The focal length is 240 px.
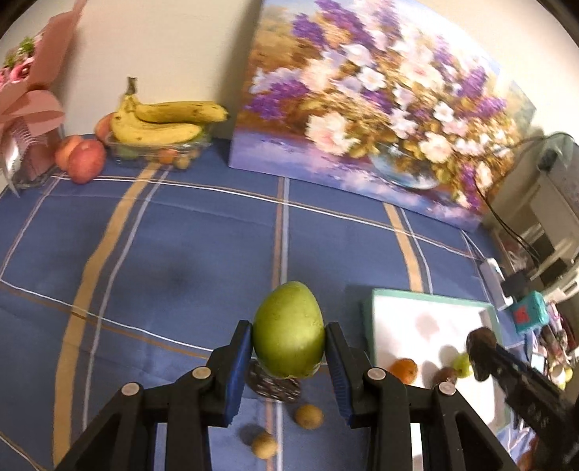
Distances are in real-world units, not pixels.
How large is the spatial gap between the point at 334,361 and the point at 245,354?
0.036 m

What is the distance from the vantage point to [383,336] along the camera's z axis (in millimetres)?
262

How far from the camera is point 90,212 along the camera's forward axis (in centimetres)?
26.7

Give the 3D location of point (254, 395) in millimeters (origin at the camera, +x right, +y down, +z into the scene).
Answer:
(-33, 150, 191)

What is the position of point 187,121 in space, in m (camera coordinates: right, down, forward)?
(-0.162, -0.190, 0.339)

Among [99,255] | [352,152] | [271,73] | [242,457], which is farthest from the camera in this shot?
[352,152]

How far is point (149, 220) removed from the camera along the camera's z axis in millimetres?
285

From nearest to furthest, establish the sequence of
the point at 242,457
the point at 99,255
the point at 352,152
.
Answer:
the point at 242,457
the point at 99,255
the point at 352,152

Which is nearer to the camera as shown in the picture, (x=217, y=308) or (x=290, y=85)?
(x=217, y=308)

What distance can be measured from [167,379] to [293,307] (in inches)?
6.70

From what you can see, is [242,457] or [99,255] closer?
[242,457]

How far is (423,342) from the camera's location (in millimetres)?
270

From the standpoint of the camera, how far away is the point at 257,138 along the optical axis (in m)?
0.364

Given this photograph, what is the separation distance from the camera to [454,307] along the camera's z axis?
312 millimetres

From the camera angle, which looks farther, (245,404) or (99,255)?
(99,255)

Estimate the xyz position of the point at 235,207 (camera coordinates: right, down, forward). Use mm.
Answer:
(-76, -39, 333)

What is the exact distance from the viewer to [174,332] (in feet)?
0.685

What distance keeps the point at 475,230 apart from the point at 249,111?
617 mm

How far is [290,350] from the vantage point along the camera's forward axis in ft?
0.315

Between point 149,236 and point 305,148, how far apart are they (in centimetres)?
26.9

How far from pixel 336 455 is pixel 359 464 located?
0.031 metres

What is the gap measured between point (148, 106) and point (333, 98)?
0.302 m

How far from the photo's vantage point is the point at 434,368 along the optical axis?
247 mm
